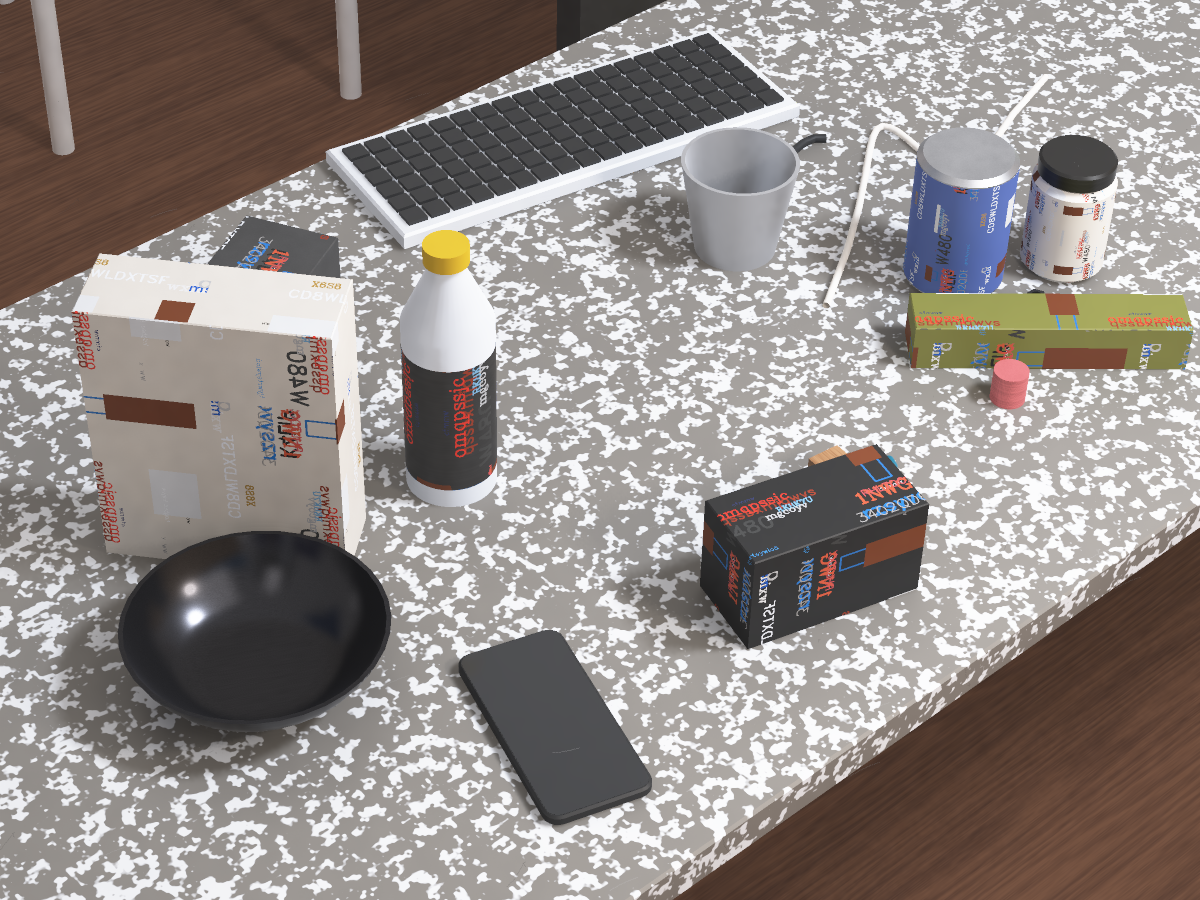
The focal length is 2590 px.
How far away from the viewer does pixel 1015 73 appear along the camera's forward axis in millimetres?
2134

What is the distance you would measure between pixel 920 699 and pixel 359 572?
0.359 m

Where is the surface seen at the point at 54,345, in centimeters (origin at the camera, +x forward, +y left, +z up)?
(184.5, 38.9, 7.5)

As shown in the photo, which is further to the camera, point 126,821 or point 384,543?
point 384,543

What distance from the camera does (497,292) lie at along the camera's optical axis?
190.1 cm

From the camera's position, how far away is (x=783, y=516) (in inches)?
63.50

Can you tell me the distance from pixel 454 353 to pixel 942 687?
1.221ft

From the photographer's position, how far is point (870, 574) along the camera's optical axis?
1642 mm

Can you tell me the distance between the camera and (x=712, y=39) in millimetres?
2133

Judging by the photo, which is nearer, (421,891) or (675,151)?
(421,891)

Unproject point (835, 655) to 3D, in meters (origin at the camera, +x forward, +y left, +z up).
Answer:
(1.629, -0.148, -0.130)

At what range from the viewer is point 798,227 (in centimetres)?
196.8

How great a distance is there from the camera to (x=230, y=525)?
1.653m

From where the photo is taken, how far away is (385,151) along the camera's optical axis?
2004 millimetres

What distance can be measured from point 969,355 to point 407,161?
1.539ft

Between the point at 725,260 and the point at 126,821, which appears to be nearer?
the point at 126,821

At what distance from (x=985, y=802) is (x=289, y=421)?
3.696 feet
